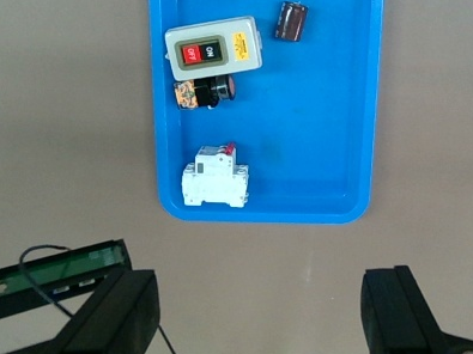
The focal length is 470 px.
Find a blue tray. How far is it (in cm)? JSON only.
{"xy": [301, 118], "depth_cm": 58.3}
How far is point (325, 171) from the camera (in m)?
0.60
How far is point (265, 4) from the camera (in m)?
0.55
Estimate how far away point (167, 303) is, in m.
0.65
